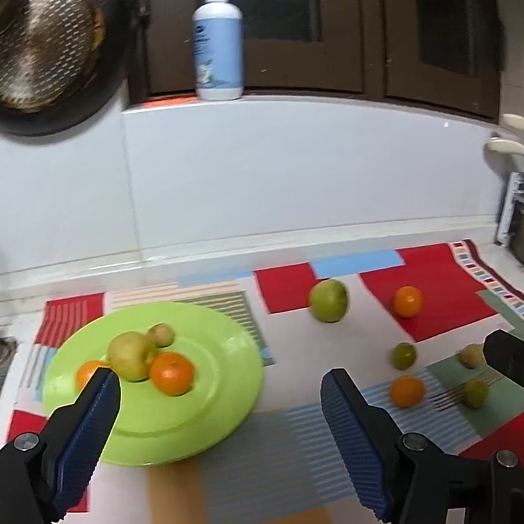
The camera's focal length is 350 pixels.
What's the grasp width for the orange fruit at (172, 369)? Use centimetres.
4.1
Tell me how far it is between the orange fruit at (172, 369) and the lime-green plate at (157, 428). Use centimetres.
5.5
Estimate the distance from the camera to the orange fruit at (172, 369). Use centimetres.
30.2
